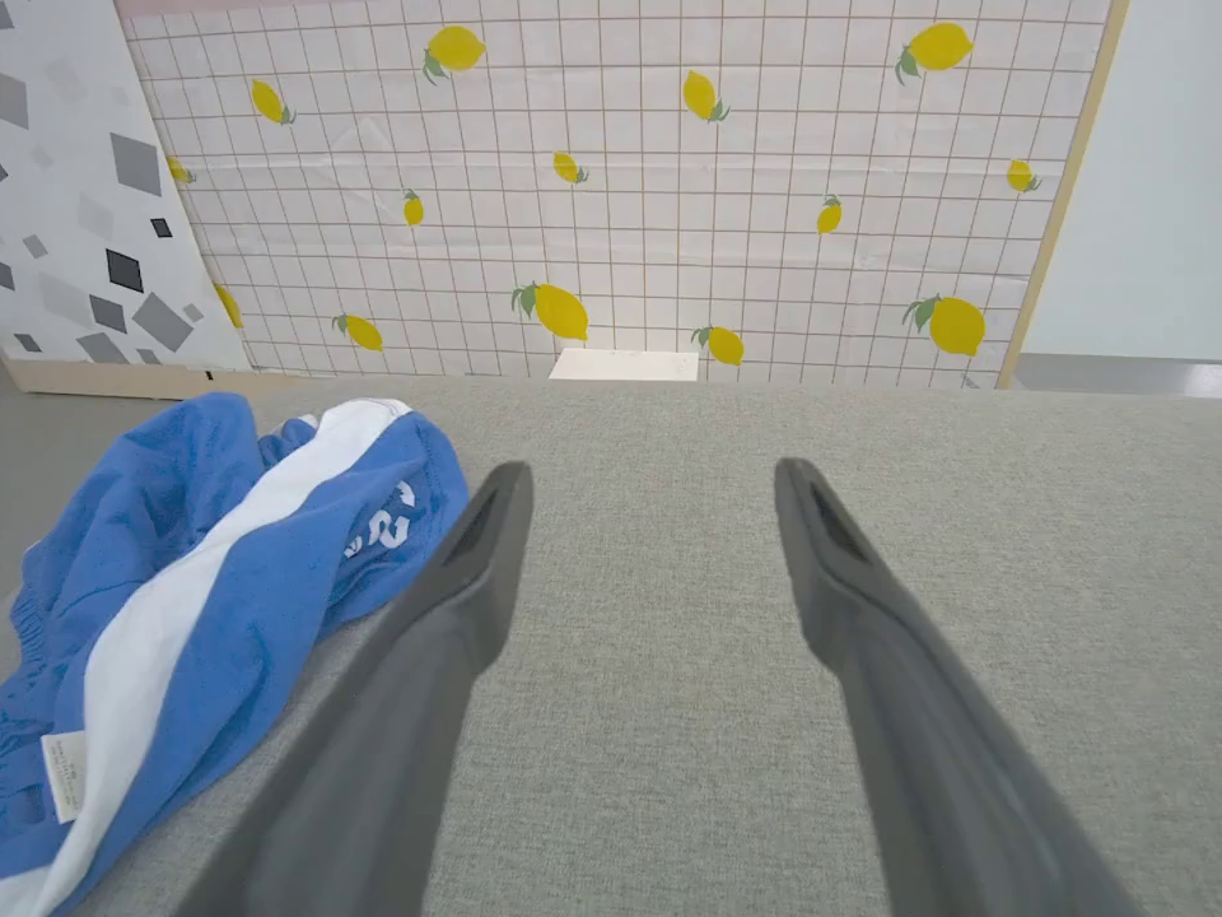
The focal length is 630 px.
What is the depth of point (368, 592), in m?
0.276
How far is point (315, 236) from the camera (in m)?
0.941
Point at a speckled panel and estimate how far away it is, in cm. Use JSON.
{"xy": [9, 180], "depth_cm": 94.2}
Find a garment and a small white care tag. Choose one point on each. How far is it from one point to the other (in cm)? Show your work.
Garment: at (187, 625), depth ~ 21.6 cm
Small white care tag: at (65, 773), depth ~ 18.9 cm
Offset in the image plane ~ 4.6 cm
Depth offset = 21.6 - 18.9 = 2.7 cm
Total distance = sqrt(offset in the image plane**2 + depth offset**2) = sqrt(4.6**2 + 2.7**2) = 5.3 cm
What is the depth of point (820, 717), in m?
0.231
